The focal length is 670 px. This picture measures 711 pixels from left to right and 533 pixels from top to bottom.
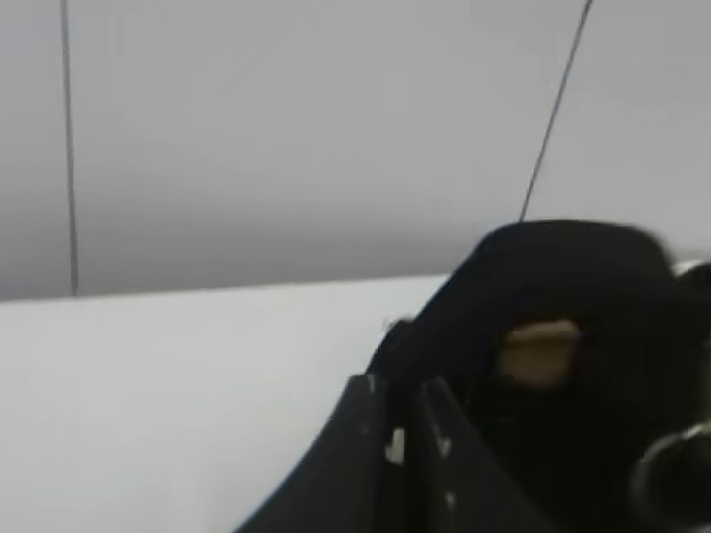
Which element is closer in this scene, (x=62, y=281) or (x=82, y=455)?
(x=82, y=455)

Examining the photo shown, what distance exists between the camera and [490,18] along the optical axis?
502 mm

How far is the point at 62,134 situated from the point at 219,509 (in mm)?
287

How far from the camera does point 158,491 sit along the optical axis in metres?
0.330

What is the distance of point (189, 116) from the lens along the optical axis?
487mm

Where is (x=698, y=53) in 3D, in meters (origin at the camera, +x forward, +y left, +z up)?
(0.564, -0.295, 0.183)

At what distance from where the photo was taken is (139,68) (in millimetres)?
460

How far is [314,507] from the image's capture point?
7.8 centimetres

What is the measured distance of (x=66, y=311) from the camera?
16.81 inches

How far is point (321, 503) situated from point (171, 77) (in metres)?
0.438

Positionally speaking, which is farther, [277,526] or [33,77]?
[33,77]

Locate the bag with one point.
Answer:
[558,293]

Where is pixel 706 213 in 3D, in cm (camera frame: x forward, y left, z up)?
(67.1, -35.7, 5.4)

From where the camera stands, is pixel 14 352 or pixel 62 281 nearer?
pixel 14 352

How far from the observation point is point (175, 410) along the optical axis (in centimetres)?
37.3

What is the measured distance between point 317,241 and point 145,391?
23.2 cm

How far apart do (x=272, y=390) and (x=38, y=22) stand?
0.892 feet

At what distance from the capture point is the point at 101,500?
1.054 feet
